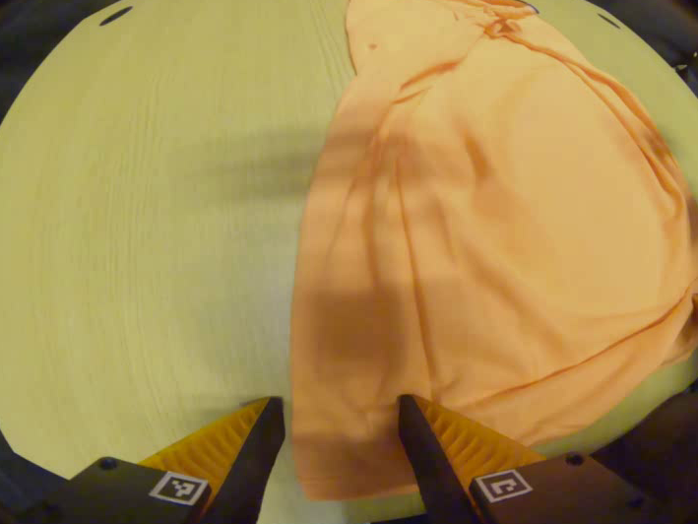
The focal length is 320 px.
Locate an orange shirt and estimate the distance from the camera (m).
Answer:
[499,224], 0.142 m

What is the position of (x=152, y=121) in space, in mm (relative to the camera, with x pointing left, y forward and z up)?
(120, 148, 99)

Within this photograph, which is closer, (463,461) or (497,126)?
(463,461)

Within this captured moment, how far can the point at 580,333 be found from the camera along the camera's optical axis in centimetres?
13.5

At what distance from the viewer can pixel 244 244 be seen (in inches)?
5.49

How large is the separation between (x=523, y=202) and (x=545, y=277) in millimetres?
46

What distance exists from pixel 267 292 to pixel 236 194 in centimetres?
5.6

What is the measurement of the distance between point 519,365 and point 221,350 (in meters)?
0.145

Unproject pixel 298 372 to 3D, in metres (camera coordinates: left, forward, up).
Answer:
(0.022, 0.131, -0.056)

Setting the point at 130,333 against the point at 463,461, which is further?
the point at 130,333

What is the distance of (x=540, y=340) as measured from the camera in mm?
135

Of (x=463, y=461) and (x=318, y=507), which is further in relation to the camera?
(x=318, y=507)

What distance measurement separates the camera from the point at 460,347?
13.3 cm

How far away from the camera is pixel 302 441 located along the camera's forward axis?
127mm

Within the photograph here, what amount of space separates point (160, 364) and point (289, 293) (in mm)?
80

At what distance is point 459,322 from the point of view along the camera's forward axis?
134 mm

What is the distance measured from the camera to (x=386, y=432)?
129 mm

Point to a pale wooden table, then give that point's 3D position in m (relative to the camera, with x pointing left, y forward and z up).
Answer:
(125, 203), at (0.123, 0.139, 0.038)

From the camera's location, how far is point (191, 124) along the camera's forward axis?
0.149 m
